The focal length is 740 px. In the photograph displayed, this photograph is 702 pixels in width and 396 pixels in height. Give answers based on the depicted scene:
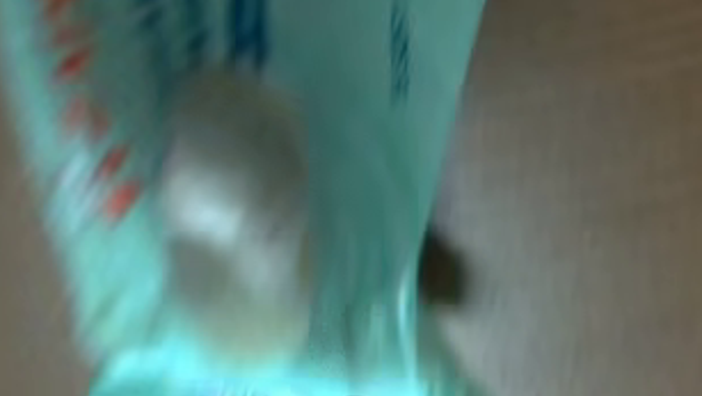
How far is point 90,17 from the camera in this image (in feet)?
0.40

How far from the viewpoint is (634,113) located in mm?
139

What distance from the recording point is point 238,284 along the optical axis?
0.466 feet

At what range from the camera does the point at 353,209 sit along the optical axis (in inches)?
5.48

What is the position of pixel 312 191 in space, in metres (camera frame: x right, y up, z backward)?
(-0.007, 0.001, -0.137)

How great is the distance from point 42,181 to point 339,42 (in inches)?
2.47

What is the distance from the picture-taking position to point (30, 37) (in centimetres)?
12.4

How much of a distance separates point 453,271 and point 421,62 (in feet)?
0.15

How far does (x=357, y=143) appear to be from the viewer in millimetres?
135

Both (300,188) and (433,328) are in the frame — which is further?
(433,328)

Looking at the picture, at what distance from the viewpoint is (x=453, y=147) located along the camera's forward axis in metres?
0.14

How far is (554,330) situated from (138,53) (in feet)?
0.34

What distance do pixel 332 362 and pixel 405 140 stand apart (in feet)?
0.16

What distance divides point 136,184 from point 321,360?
0.05 m

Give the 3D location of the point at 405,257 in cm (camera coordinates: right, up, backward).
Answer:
(1.0, -1.2, -14.6)

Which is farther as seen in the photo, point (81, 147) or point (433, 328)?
point (433, 328)

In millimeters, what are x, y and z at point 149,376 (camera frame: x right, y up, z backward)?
(-43, -38, -155)

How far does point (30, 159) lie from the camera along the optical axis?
136 millimetres

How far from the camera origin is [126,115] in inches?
5.12

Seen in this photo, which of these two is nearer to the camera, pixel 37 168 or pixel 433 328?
pixel 37 168

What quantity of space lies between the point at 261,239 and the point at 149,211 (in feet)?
0.07
